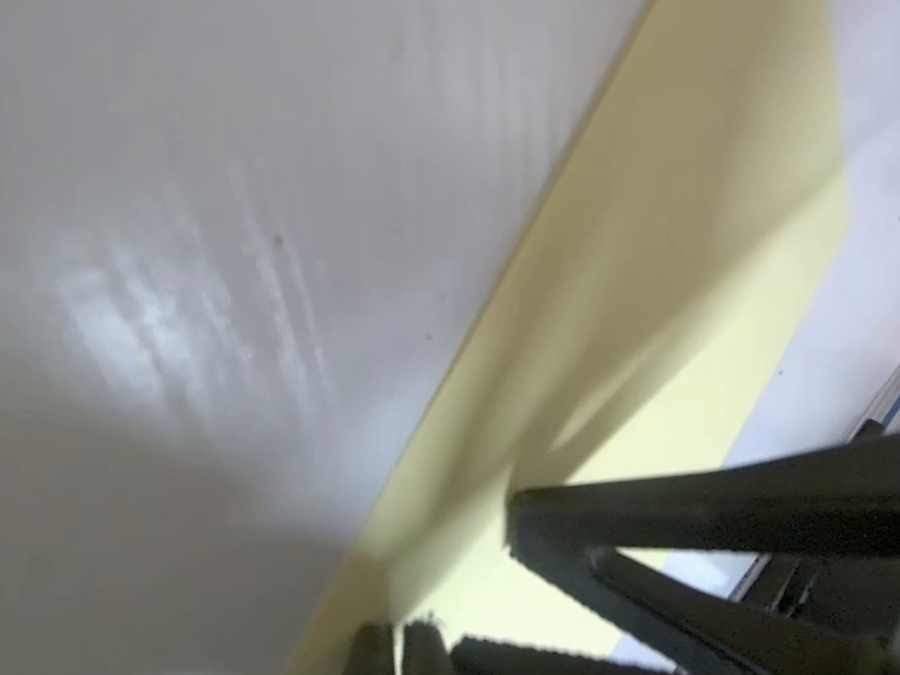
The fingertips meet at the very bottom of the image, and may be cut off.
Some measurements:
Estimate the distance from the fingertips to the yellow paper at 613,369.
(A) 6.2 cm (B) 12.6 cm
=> (A) 6.2 cm
